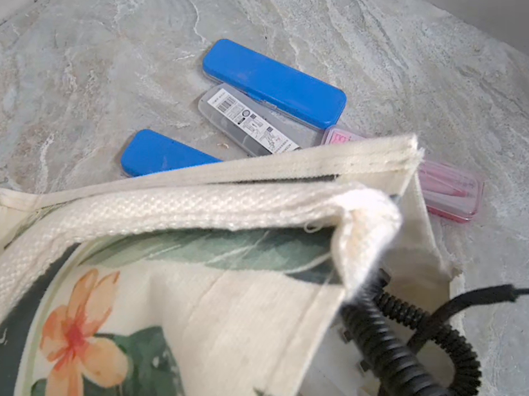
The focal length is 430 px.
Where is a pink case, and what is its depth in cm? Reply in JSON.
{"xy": [451, 189], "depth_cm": 41.6}
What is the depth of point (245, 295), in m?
0.109
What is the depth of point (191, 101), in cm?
46.5
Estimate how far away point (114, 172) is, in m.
0.425
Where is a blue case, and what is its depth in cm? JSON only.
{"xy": [271, 81], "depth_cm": 46.6}
